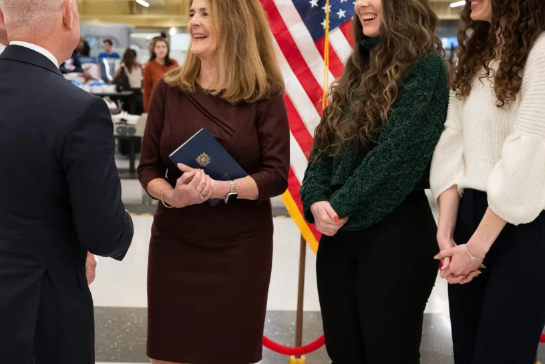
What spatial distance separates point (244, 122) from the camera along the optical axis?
268 centimetres

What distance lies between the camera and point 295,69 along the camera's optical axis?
3.59 metres

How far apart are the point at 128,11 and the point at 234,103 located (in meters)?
21.5

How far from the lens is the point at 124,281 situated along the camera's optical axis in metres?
5.76

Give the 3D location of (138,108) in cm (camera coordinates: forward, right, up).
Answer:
(1251, -203, 111)

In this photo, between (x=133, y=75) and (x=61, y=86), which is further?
(x=133, y=75)

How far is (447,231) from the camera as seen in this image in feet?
7.46

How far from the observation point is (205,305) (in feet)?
8.75

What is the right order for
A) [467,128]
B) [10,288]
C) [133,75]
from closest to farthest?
[10,288] → [467,128] → [133,75]

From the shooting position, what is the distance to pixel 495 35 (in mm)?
2237

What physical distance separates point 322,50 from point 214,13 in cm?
98

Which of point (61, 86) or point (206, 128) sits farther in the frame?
point (206, 128)

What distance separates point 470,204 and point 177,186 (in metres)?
0.85

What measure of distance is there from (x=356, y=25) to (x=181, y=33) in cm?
1815

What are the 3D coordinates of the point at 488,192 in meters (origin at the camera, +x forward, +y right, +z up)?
(2.13, 0.54, -0.03)

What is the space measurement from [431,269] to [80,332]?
105 cm

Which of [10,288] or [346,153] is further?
[346,153]

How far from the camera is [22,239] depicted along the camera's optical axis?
5.66 feet

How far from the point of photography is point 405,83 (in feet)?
7.75

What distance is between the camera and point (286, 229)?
816 centimetres

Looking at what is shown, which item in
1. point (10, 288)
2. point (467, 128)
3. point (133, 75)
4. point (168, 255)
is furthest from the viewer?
point (133, 75)

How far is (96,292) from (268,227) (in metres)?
2.97

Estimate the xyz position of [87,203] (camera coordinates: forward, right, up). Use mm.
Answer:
(1739, -391, -46)
